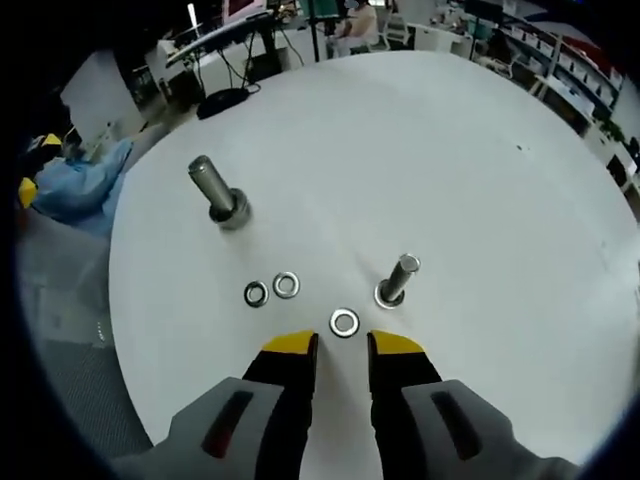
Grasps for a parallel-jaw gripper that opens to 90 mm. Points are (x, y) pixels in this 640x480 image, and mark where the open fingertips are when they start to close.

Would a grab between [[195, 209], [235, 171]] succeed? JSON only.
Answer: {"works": true}

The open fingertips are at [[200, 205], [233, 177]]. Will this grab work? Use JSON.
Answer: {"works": true}

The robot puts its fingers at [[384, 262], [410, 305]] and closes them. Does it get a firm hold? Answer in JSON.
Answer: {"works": true}

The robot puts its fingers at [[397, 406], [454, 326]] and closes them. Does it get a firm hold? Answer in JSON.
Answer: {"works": false, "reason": "misses"}

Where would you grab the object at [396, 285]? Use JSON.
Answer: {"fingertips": [[366, 326], [419, 246]]}

